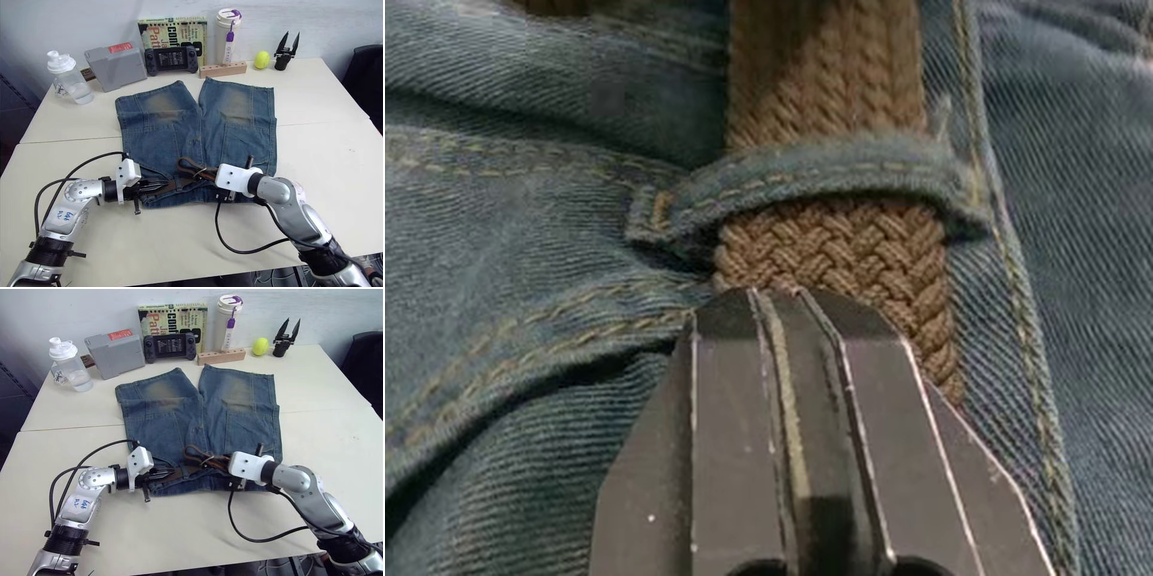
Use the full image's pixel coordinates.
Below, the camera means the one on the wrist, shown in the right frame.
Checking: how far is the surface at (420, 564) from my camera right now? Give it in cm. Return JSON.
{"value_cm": 8.0}
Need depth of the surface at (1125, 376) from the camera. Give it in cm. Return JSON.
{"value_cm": 10.9}
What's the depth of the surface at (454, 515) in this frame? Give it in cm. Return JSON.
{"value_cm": 8.3}
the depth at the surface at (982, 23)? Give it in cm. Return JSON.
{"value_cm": 14.8}
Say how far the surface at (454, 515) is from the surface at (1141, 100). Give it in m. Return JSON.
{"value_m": 0.119}
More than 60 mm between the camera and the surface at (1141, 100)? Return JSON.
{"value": true}
